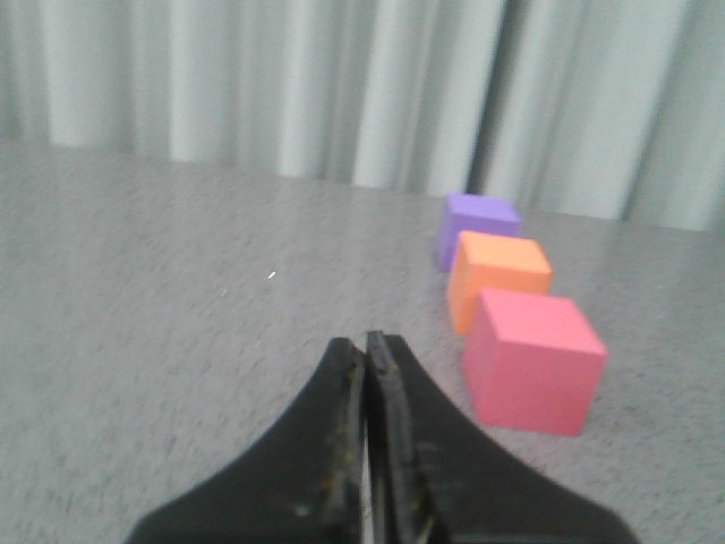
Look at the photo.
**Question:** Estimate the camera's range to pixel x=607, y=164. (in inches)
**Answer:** 28.5 inches

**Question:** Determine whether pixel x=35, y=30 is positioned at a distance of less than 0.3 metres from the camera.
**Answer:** No

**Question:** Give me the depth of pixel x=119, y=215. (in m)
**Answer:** 0.522 metres

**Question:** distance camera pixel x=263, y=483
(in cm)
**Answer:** 6.5 centimetres

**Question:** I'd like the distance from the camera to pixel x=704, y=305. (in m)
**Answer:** 0.528 metres

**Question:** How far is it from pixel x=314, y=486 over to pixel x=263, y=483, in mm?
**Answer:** 6 millimetres

